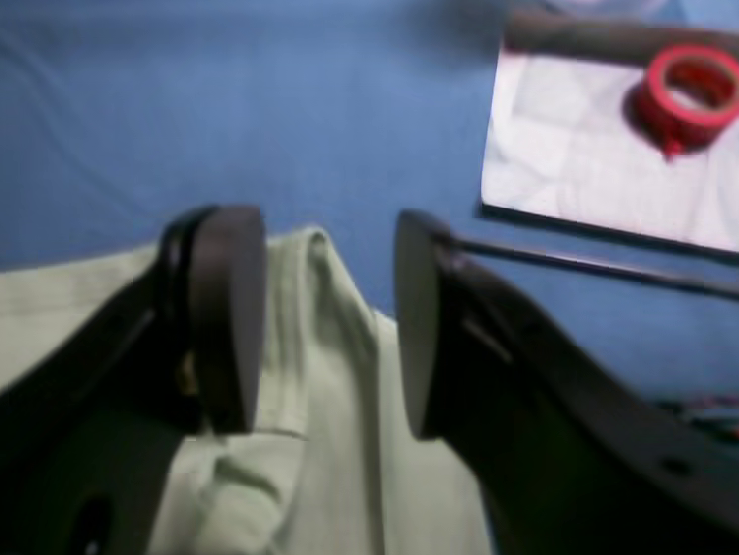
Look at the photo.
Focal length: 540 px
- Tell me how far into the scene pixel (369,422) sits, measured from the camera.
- The camera is 19.8 cm from pixel (369,422).
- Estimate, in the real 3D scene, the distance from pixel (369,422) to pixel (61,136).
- approx 18.2 cm
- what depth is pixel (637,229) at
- It's roughly 22.6 cm from the lens.
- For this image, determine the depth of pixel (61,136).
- Approximately 23.0 cm.
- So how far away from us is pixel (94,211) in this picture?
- Depth: 22.1 cm.
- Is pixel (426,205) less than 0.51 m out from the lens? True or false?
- true
